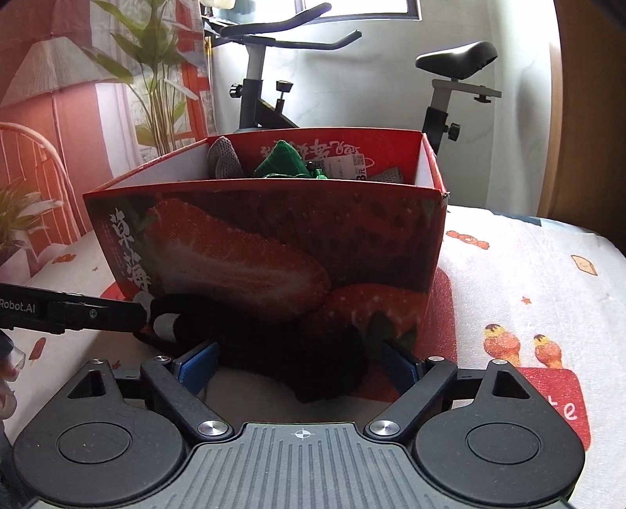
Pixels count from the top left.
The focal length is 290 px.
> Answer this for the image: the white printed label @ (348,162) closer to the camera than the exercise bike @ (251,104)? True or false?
true
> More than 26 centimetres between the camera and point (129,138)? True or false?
true
